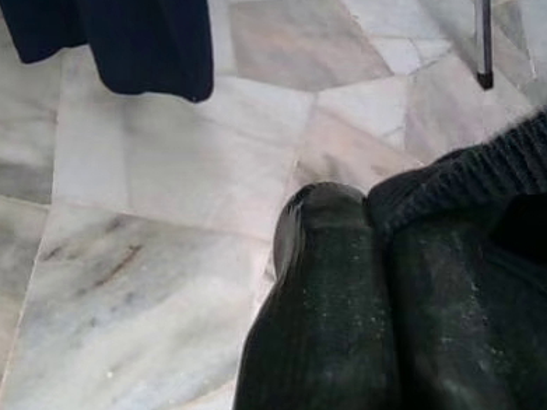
From where this photo was taken, how far away is the point at [516, 14]?
A) 89 in
B) 44 in
=> B) 44 in
What's the range from the camera to the point at [216, 177]?
A) 37 in
B) 68 in
=> A) 37 in
Depth to the point at [314, 95], please.
A) 40 in
B) 21 in
=> A) 40 in
What's the camera depth reading for the point at [242, 84]?
A) 58 in
B) 40 in
C) 28 in
D) 84 in
=> B) 40 in
Estimate depth: the point at [400, 72].
A) 28 in
B) 41 in
C) 62 in
=> B) 41 in
Based on this photo, what's the distance between the point at [216, 177] and the point at [242, 84]?
A) 37 in
B) 17 in
C) 8 in
=> C) 8 in
What depth does the camera see the point at [109, 104] at?
A) 40 in
B) 69 in
=> A) 40 in
